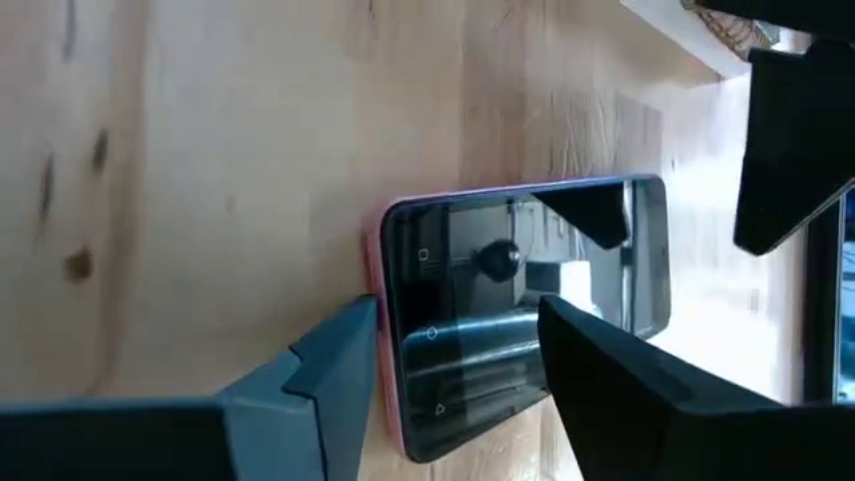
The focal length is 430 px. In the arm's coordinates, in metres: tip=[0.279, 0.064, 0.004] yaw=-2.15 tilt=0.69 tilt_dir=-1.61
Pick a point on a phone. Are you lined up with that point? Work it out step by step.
Phone: pixel (473, 251)
Spot straight below the gripper: (438, 305)
Error right in the image ≈ 0.013 m
Error up in the image ≈ 0.015 m
Image right, in the arm's axes = (cos(yaw), sin(yaw)) = (cos(-2.15), sin(-2.15)) = (-0.547, -0.837)
Image up, in the arm's axes = (-sin(yaw), cos(yaw)) = (0.837, -0.547)
Move = error right × image right + error up × image up = 0.013 × (-0.547, -0.837) + 0.015 × (0.837, -0.547) = (0.005, -0.019) m
Goal = tip + move = (0.279, 0.064) + (0.005, -0.019) = (0.284, 0.045) m
Distance to move = √(0.005² + (-0.019)²) = 0.01965 m
Lined up (within 0.02 m)? 0.01965 < 0.02, so yes
